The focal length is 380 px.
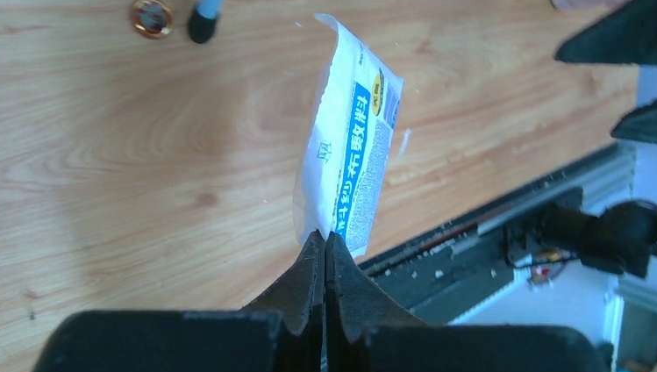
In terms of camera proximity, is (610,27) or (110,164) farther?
(110,164)

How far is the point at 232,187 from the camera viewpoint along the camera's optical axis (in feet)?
1.02

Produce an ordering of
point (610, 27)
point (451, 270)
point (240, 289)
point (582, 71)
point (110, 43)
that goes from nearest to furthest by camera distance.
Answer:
point (610, 27)
point (110, 43)
point (240, 289)
point (451, 270)
point (582, 71)

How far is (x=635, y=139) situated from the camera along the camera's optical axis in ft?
0.64

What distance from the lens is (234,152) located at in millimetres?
308

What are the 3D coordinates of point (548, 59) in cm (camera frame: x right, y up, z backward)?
(29.7, 17.1, -51.0)

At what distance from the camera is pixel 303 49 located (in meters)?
0.32

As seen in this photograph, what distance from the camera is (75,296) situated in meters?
0.27

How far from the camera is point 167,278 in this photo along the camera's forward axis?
298 millimetres

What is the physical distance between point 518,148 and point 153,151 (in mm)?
453

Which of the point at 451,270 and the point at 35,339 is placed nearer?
the point at 35,339

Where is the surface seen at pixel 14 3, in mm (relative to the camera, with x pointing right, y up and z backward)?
(-184, 107, -222)

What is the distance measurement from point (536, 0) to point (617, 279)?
24.33 inches

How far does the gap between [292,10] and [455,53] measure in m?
0.20

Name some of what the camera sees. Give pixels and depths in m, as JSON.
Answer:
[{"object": "white-and-blue packet", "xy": [349, 150], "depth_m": 0.143}, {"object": "small round coin-like disc", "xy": [150, 15], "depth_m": 0.253}]

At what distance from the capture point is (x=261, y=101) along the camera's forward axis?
0.31m

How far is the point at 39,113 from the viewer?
0.24 meters

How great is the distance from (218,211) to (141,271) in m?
0.07
